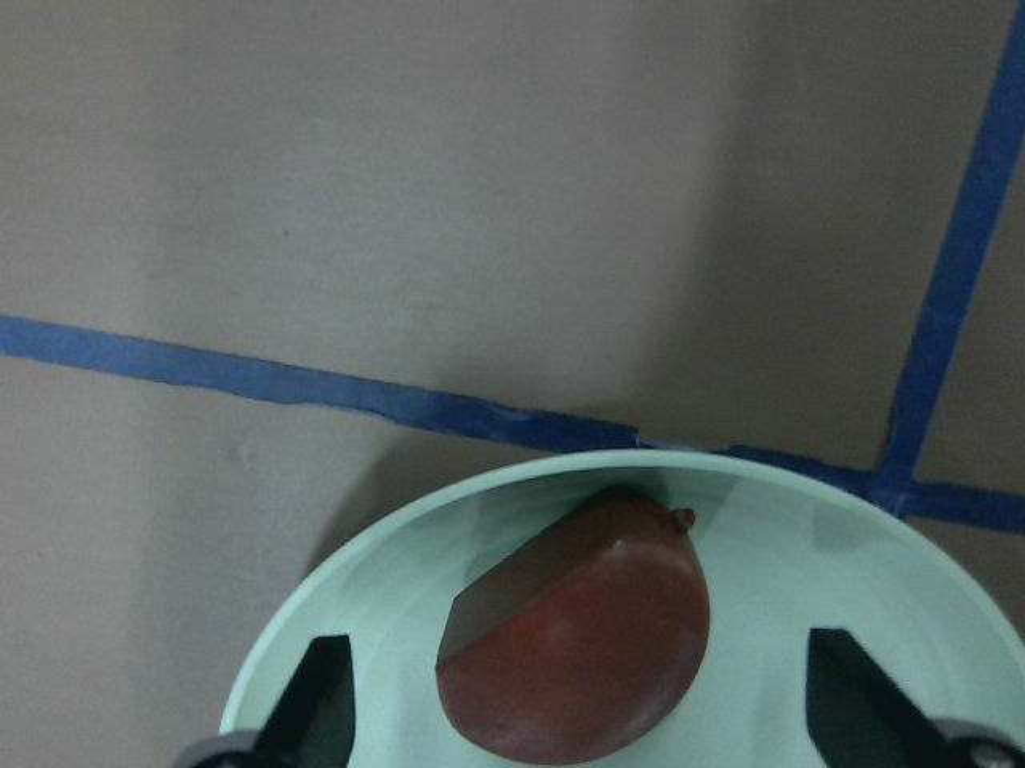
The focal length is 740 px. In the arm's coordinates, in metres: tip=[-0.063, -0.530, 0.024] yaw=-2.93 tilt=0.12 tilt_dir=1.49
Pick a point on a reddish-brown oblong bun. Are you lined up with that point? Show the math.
Reddish-brown oblong bun: pixel (574, 644)
Going straight down, the gripper lands at: (574, 652)
Error right in the picture ~ 0.000 m
Error up in the picture ~ 0.007 m
Picture right, in the arm's axes = (cos(yaw), sin(yaw)) = (cos(-2.93), sin(-2.93)) = (-0.978, -0.210)
Picture up, in the arm's axes = (-sin(yaw), cos(yaw)) = (0.210, -0.978)
Move = error right * picture right + error up * picture up = 0.000 * (-0.978, -0.210) + 0.007 * (0.210, -0.978) = (0.001, -0.007) m
Target = tip + move = (-0.063, -0.530) + (0.001, -0.007) = (-0.062, -0.537) m
Length of the move = sqrt(0.001**2 + (-0.007)**2) = 0.007 m
Lined up (within 0.02 m)? 0.007 < 0.02, so yes
